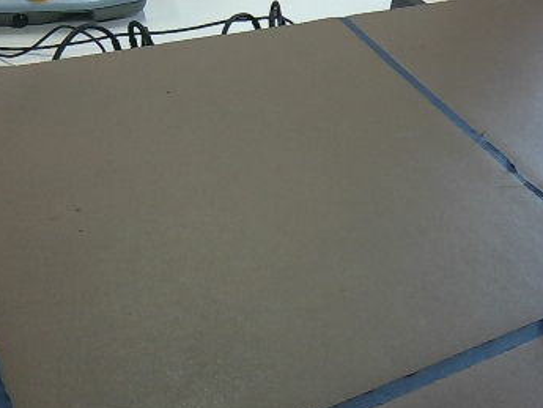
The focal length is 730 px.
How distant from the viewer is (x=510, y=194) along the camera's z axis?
542mm

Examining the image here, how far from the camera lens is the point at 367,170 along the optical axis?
549 mm

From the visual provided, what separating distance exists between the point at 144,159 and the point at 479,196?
0.247 meters

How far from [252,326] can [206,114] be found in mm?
221

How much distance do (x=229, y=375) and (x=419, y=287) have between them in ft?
0.455

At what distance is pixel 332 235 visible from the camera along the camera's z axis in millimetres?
489

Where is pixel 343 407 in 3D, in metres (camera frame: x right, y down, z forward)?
(0.038, 0.108, 0.385)

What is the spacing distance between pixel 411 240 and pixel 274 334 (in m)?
0.129

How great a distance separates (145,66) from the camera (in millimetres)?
633

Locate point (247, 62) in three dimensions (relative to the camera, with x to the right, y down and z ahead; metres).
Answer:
(-0.021, -0.126, 0.656)

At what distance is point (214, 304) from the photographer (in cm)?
43.3

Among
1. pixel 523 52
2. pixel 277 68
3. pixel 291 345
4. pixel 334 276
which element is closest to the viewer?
pixel 291 345

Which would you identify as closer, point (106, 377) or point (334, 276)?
point (106, 377)

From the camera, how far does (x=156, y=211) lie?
1.613ft

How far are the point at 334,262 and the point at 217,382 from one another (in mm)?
120

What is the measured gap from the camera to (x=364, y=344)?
1.377 feet

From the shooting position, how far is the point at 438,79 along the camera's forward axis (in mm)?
664

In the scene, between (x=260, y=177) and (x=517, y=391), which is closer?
(x=517, y=391)

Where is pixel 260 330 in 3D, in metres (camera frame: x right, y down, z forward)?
(-0.006, 0.073, 0.421)

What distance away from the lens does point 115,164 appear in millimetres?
526

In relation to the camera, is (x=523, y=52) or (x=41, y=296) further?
(x=523, y=52)

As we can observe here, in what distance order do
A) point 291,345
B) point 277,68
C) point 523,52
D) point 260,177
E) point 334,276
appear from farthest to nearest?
point 523,52
point 277,68
point 260,177
point 334,276
point 291,345

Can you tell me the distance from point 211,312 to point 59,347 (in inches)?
3.40
